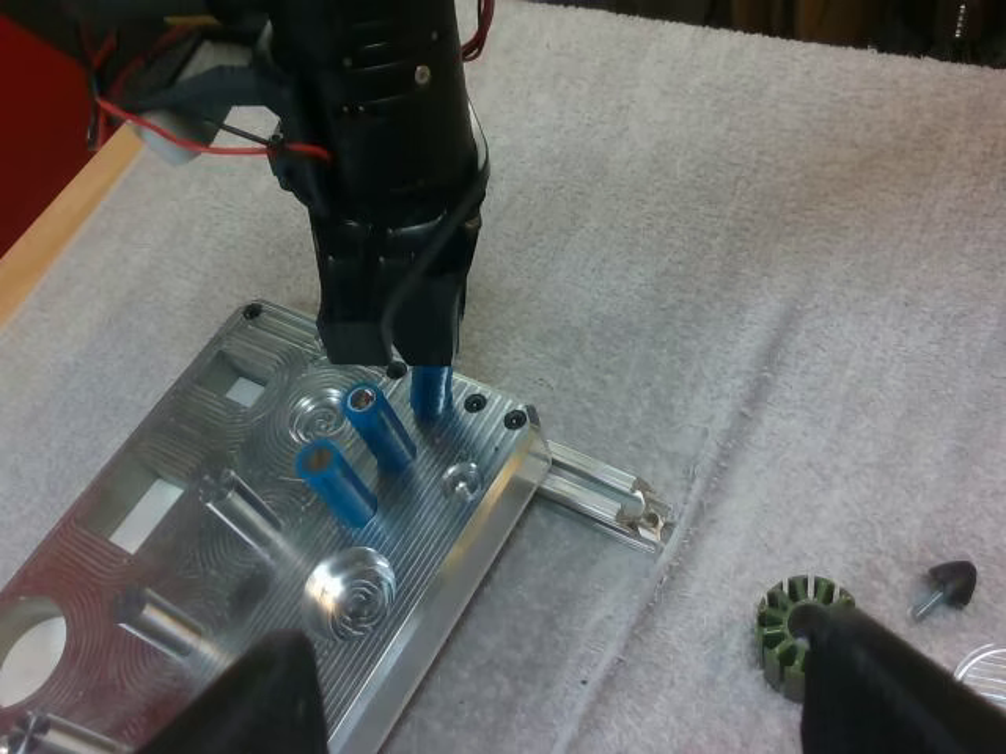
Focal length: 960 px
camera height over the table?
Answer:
41.3 cm
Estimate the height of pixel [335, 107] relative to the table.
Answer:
23.2 cm
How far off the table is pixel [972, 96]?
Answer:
0.0 cm
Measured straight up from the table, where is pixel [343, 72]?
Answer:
24.2 cm
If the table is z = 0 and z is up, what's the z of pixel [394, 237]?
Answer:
18.6 cm
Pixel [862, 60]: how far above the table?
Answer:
0.0 cm
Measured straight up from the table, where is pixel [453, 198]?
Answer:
18.6 cm
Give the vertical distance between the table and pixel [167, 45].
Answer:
24.2 cm
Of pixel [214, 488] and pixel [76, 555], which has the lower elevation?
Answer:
Pixel [76, 555]
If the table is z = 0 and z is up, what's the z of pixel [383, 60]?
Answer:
24.2 cm
